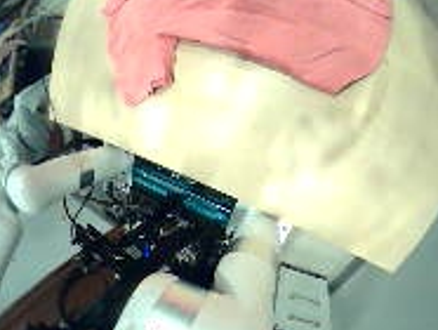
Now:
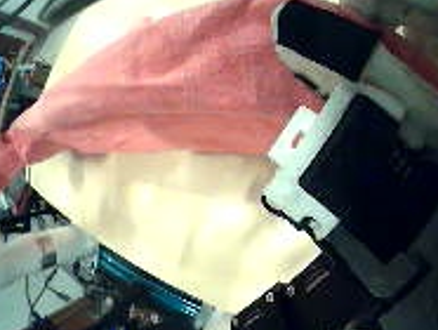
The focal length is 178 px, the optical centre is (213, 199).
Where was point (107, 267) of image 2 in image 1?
[141, 183]
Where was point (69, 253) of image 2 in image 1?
[106, 169]
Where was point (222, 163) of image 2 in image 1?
[259, 68]
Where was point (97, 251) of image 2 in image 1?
[131, 168]
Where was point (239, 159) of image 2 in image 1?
[275, 64]
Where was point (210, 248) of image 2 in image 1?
[246, 147]
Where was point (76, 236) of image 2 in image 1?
[111, 155]
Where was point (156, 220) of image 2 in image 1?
[194, 124]
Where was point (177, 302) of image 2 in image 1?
[209, 208]
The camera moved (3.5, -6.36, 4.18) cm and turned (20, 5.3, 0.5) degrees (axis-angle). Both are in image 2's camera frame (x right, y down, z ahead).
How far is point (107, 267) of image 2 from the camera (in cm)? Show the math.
In image 1: (141, 183)
Lens distortion: too large to triangulate
Estimated depth ≈ 44.2 cm
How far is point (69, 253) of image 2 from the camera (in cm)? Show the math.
In image 1: (106, 169)
Lens distortion: too large to triangulate
Estimated depth ≈ 36.0 cm
